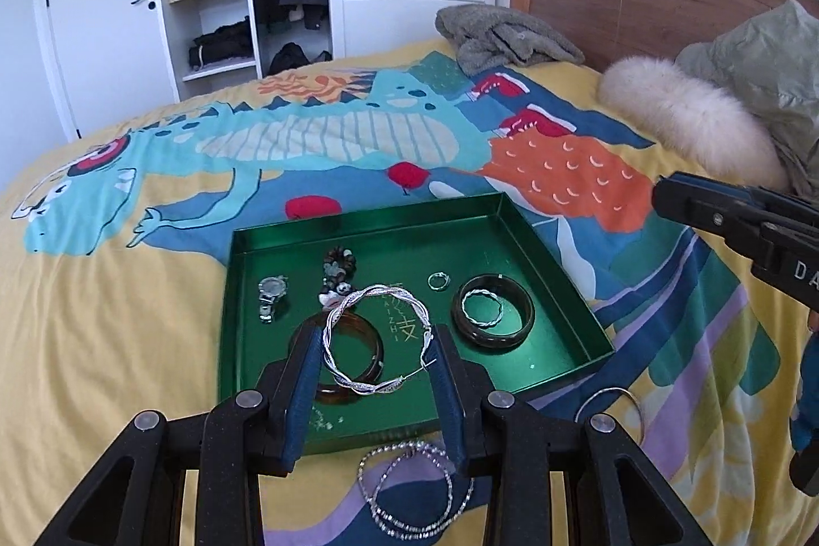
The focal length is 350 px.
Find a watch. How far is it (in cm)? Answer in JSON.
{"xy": [274, 288], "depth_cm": 29.6}
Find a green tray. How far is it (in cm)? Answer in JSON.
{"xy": [462, 237], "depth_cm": 36.6}
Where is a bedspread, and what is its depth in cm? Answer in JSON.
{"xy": [119, 291], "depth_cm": 31.1}
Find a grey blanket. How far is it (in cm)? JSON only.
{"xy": [487, 35], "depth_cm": 65.2}
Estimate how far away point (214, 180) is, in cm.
47.0
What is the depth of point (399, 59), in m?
0.98
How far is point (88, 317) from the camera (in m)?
0.28
